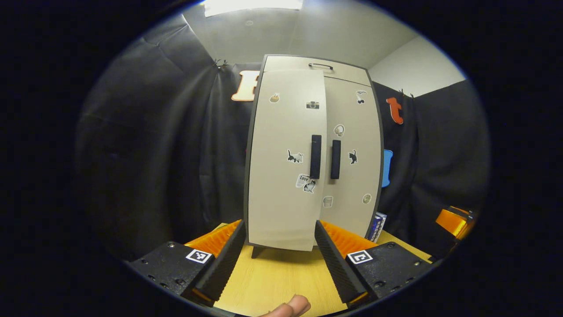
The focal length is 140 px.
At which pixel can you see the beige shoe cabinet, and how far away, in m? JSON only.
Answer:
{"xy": [352, 185], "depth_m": 0.464}

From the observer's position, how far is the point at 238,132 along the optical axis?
0.824m

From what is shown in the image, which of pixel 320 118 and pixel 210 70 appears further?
pixel 210 70

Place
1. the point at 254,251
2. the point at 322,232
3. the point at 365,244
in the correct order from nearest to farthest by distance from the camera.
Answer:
the point at 365,244 < the point at 322,232 < the point at 254,251

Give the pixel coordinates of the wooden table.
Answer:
(281, 277)

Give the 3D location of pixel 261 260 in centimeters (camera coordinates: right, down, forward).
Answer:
(-8.2, 49.3, 46.3)

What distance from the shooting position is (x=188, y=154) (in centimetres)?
64.1

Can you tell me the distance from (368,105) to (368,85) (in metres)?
0.147

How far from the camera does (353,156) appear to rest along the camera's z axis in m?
0.469

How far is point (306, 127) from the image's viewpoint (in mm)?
428

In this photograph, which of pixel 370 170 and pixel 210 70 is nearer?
pixel 370 170

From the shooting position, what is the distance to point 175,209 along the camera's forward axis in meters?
0.491

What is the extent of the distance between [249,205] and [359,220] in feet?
1.408

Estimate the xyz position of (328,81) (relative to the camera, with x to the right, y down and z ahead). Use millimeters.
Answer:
(204, -383, 485)

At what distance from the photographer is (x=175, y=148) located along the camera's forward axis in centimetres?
52.5

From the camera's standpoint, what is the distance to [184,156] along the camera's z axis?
0.603 meters

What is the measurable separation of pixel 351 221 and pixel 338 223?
0.058 m

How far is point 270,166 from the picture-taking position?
44.6cm

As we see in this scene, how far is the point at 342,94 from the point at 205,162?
0.831 m
